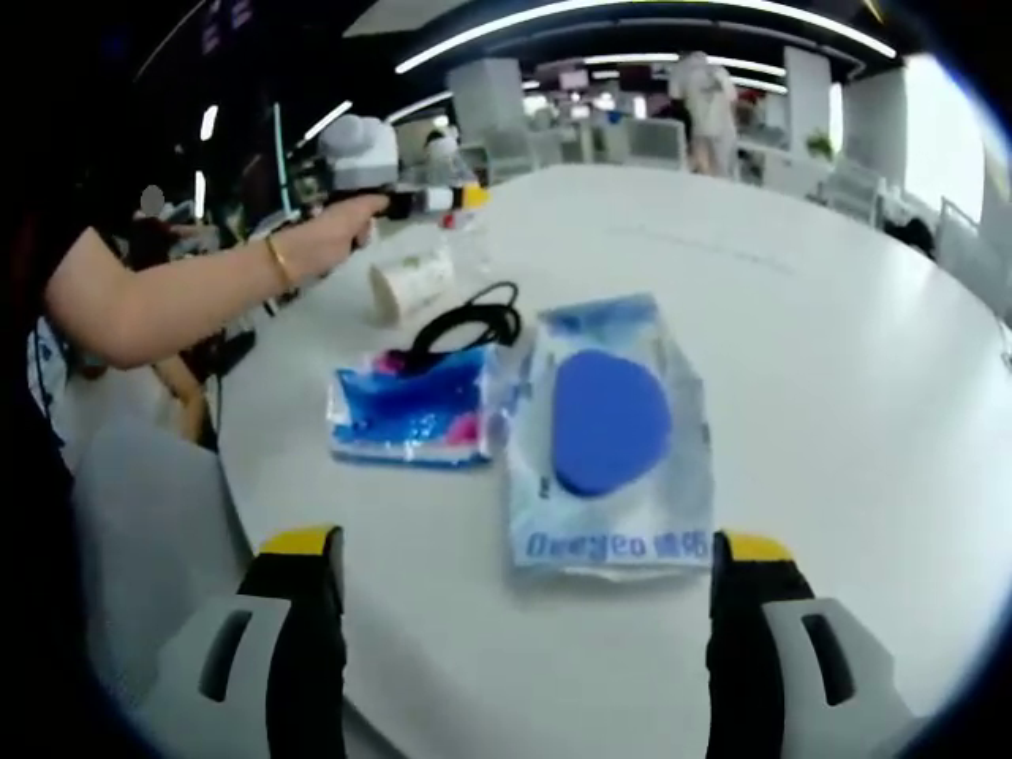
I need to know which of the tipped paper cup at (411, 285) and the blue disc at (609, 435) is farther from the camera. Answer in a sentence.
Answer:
The tipped paper cup is the farther one.
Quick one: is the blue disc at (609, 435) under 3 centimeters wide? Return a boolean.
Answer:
False
